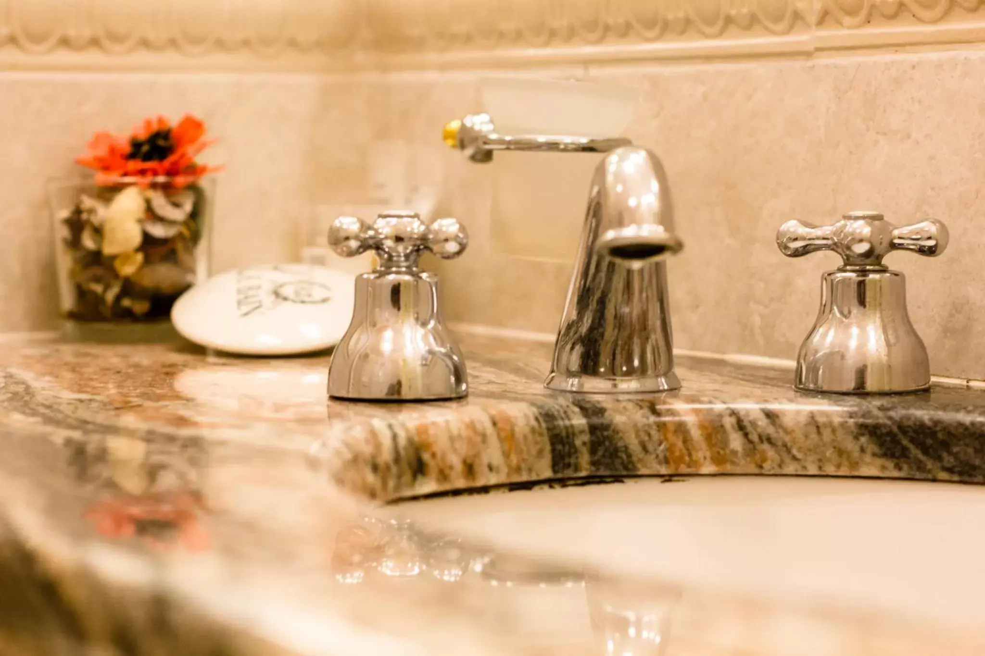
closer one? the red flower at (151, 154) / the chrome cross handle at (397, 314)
the chrome cross handle

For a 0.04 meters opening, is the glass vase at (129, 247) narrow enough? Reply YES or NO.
NO

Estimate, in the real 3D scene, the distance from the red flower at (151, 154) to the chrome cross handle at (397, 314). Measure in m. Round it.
0.28 meters

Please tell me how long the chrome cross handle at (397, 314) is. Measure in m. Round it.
0.08 meters

